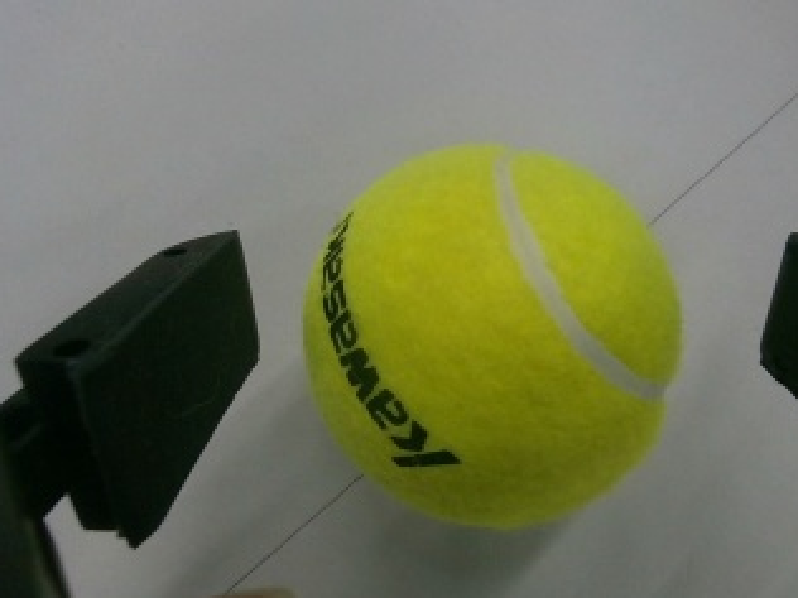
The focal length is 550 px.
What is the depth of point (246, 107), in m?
0.141
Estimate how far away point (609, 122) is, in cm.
15.3
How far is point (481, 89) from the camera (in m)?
0.151
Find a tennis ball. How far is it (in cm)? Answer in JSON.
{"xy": [491, 306], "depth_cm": 7.0}
